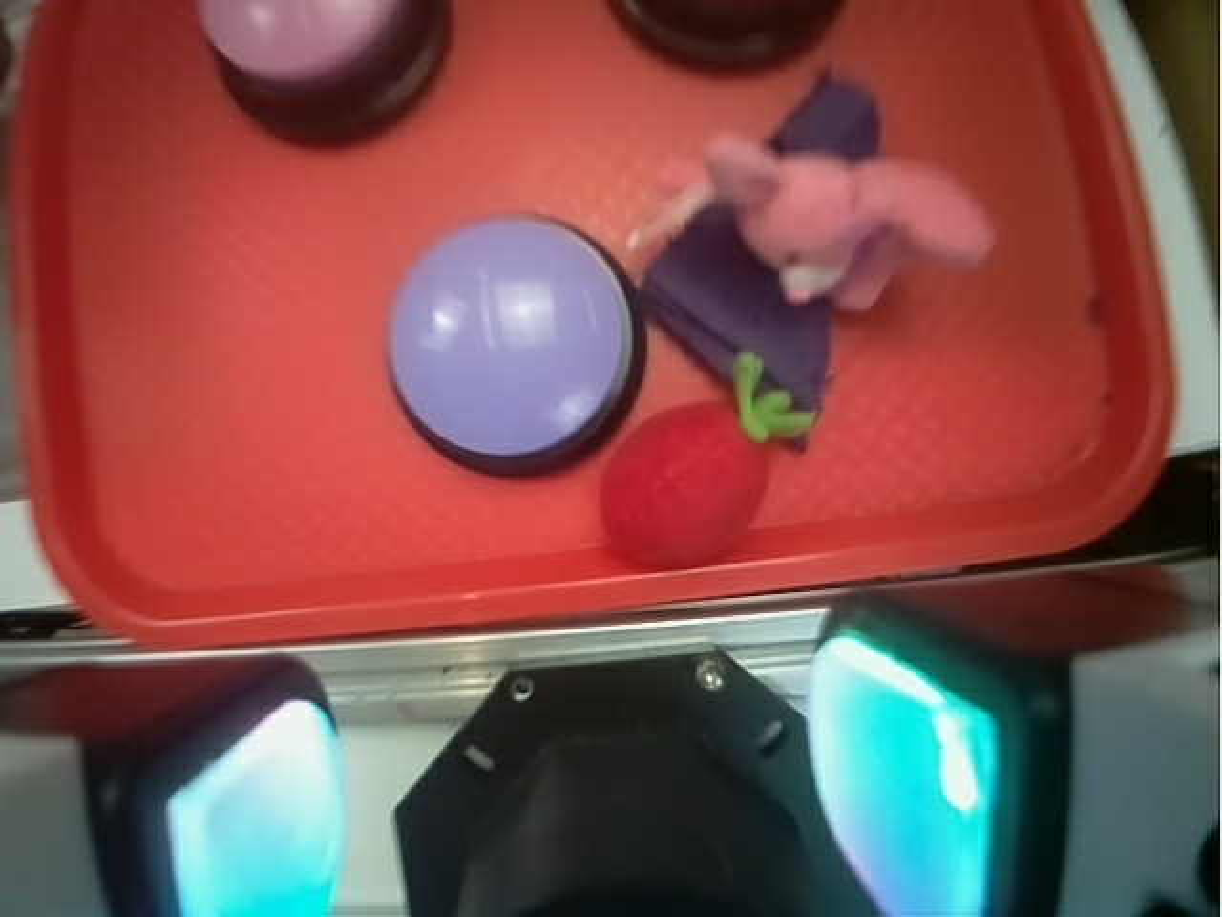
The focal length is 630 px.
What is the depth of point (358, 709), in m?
0.215
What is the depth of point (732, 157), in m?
0.152
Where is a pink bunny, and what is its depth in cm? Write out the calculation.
Position in the image: (837, 224)
Edge pixels: (737, 215), (988, 252)
Size in the image = √((988 − 737)² + (252 − 215)²) = 254 px
Physical size ≈ 6.8 cm
Depth = focal length × physical size ÷ size in the image = 630 × 6.8 ÷ 254 = 16.9 cm
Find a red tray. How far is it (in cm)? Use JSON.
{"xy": [235, 486], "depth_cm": 22.1}
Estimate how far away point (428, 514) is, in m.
0.218
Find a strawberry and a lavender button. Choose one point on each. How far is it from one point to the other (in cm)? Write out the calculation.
Strawberry: pixel (684, 482), depth ≈ 17.6 cm
Lavender button: pixel (516, 325), depth ≈ 18.5 cm
Difference across the image ≈ 6.6 cm
Depth difference = 18.5 − 17.6 = 0.9 cm
Total distance = √(difference across the image² + depth difference²) = √(6.6² + 0.9²) = 6.7 cm
